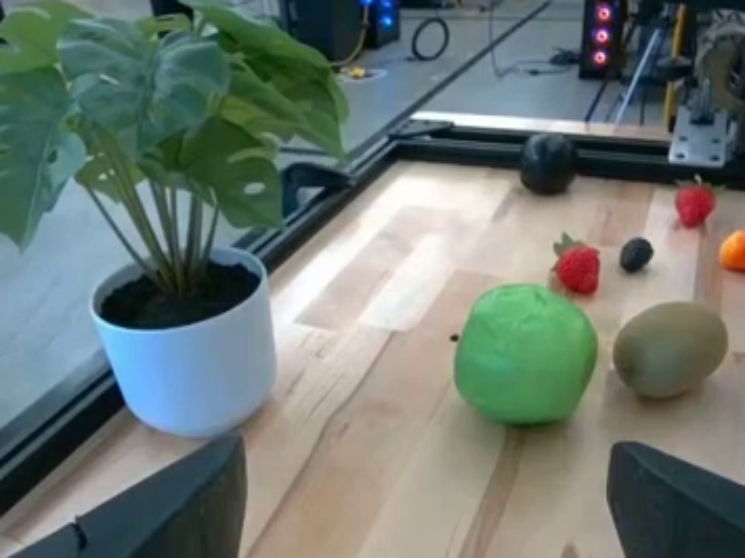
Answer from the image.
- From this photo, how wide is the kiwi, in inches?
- 1.9 in
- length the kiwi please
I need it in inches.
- 2.8 in
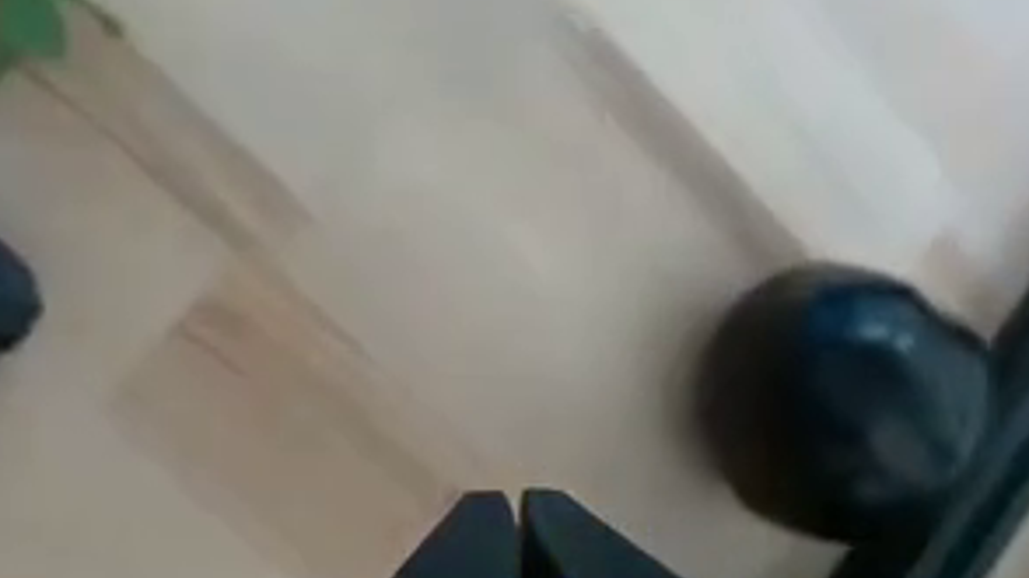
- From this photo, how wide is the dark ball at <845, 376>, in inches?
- 2.2 in
